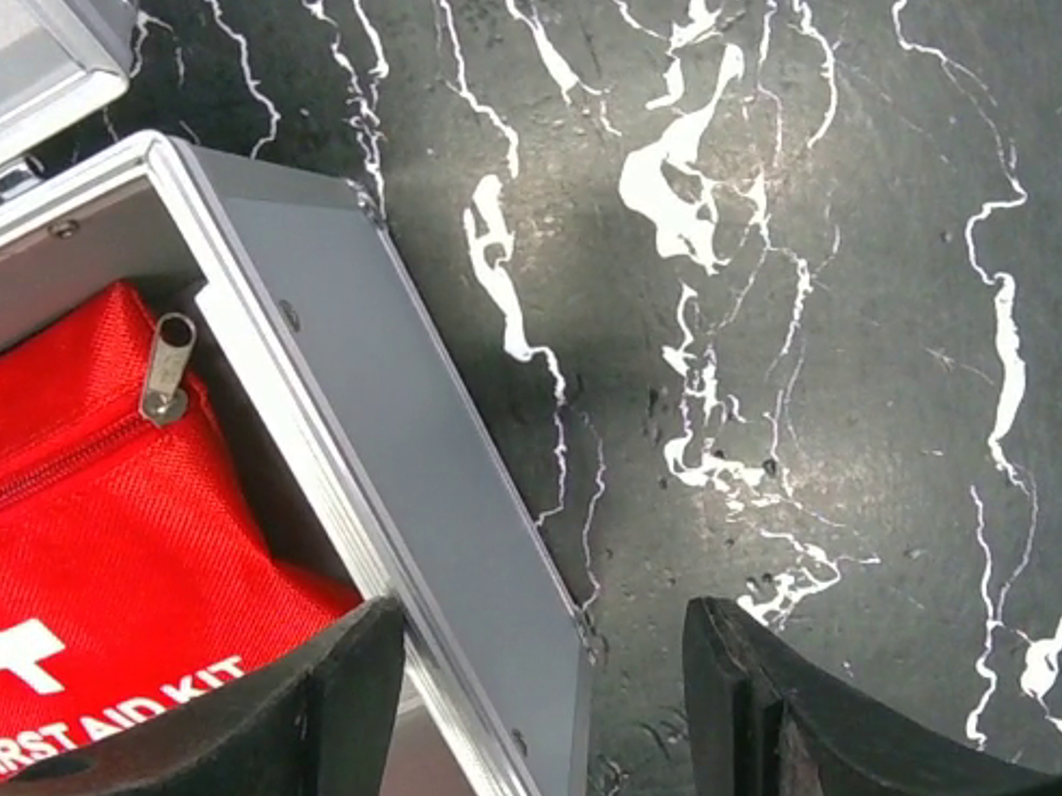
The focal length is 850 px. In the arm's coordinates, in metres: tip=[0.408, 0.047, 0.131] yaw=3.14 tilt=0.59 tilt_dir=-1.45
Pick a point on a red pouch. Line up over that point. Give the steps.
Red pouch: at (91, 581)
Where the gripper would land: (582, 459)
Gap right in the image ~ -0.128 m
Gap up in the image ~ -0.023 m
Image right, in the arm's axes = (cos(yaw), sin(yaw)) = (cos(3.14), sin(3.14)) = (-1.000, 0.002)
Image up, in the arm's axes = (-sin(yaw), cos(yaw)) = (-0.002, -1.000)
Move = gap right * image right + gap up * image up = -0.128 * (-1.000, 0.002) + (-0.023) * (-0.002, -1.000) = (0.128, 0.023) m
New position = tip + move = (0.408, 0.047) + (0.128, 0.023) = (0.536, 0.070) m
Length of the move = sqrt(0.128**2 + 0.023**2) = 0.130 m
Already lined up (within 0.02 m)? 0.130 >= 0.02, so no
